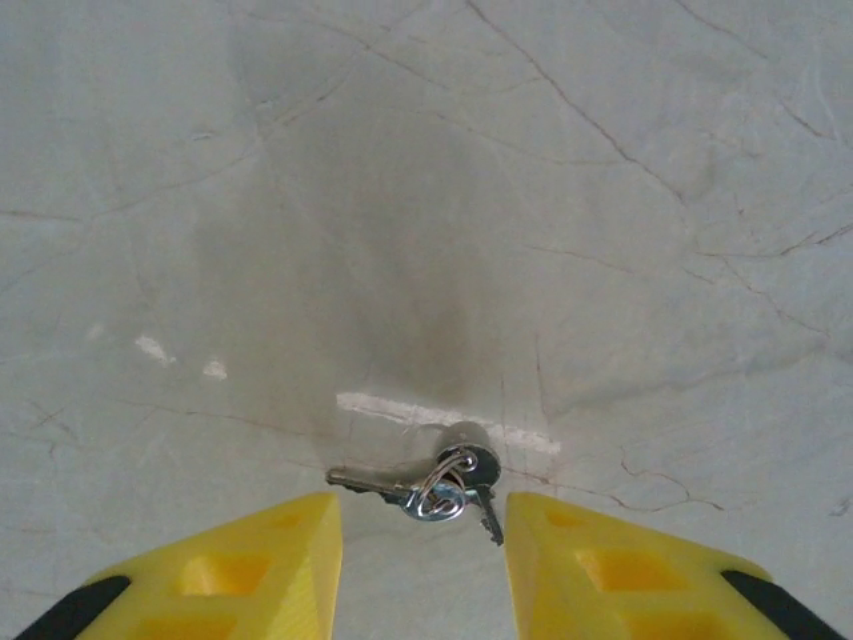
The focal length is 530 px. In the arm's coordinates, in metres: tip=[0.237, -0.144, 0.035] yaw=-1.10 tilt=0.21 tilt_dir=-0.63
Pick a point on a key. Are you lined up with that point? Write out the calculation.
Key: at (427, 488)
Where the gripper would land: (404, 452)
Gap right in the picture ≈ 0.004 m
Gap up in the picture ≈ -0.009 m
Picture right, in the arm's axes = (cos(yaw), sin(yaw)) = (cos(-1.10), sin(-1.10)) = (0.454, -0.891)
Picture up, in the arm's axes = (-sin(yaw), cos(yaw)) = (0.891, 0.454)
Move = gap right · picture right + gap up · picture up = 0.004 · (0.454, -0.891) + (-0.009) · (0.891, 0.454) = (-0.006, -0.008) m
Target = tip + move = (0.237, -0.144) + (-0.006, -0.008) = (0.231, -0.152) m
Distance to move = √((-0.006)² + (-0.008)²) = 0.010 m
Lined up (within 0.02 m)? 0.010 < 0.02, so yes
